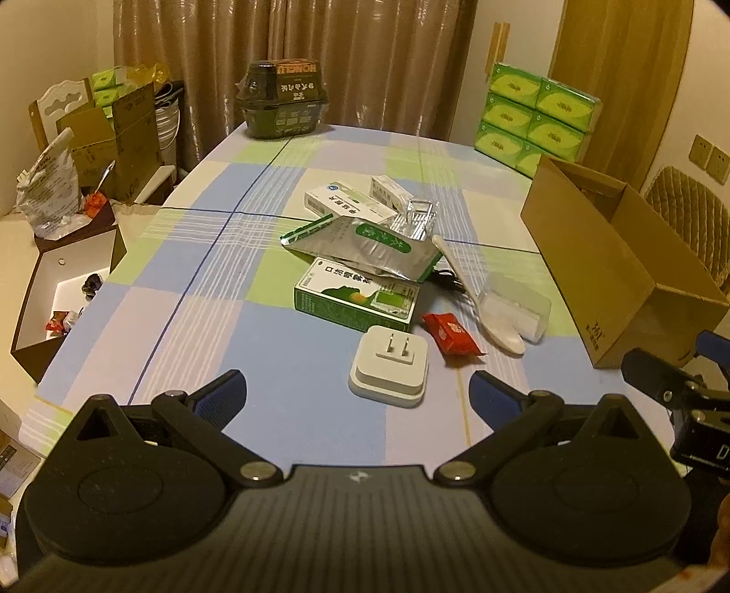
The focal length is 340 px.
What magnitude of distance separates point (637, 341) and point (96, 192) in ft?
4.395

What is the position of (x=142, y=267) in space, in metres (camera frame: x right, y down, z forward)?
(-0.260, -0.028, 0.350)

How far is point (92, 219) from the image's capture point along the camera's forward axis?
75.6cm

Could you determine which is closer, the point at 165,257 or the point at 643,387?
the point at 643,387

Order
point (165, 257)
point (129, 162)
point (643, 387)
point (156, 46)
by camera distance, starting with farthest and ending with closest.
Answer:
point (156, 46) > point (129, 162) > point (165, 257) > point (643, 387)

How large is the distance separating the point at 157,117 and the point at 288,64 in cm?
96.1

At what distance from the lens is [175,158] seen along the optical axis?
140.5cm

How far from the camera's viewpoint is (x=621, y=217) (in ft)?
1.603

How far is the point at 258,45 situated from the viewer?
116.5 cm

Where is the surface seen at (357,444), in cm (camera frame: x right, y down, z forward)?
(-0.1, 11.6, 24.1)

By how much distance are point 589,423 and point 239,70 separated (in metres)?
1.702

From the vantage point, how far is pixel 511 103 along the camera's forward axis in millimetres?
644

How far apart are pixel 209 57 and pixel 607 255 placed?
1.729 meters

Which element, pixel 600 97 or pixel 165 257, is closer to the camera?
pixel 165 257

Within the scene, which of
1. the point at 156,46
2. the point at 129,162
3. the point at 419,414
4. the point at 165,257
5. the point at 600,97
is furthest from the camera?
the point at 156,46

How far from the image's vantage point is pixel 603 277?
31.2cm

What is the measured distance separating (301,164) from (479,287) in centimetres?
38.3

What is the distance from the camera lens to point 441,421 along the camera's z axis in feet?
0.857

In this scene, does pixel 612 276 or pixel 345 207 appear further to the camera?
pixel 345 207

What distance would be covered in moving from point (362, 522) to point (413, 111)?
168.6cm

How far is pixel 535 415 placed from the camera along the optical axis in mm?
78

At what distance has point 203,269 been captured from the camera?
0.362 metres

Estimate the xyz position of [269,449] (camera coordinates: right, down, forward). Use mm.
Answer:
(-66, 118, 228)
